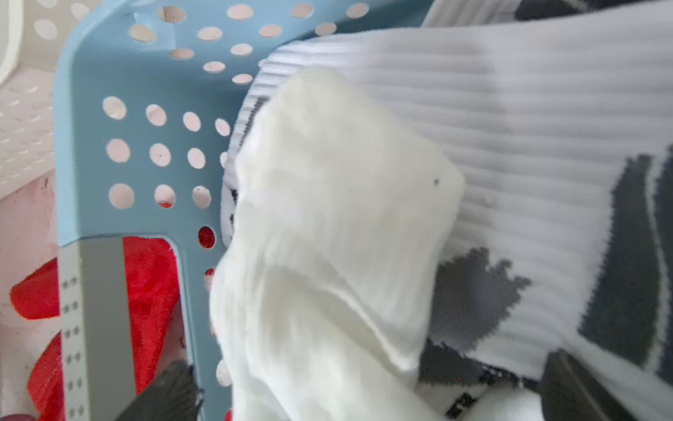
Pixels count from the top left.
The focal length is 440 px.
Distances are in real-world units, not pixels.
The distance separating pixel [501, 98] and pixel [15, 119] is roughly twenty-three centimetres.
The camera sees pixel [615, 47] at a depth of eight centimetres.
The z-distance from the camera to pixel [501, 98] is ten centimetres.
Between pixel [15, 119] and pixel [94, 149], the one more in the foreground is pixel [94, 149].
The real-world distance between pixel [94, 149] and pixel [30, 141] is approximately fourteen centimetres.
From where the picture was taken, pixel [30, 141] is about twenty-five centimetres away.
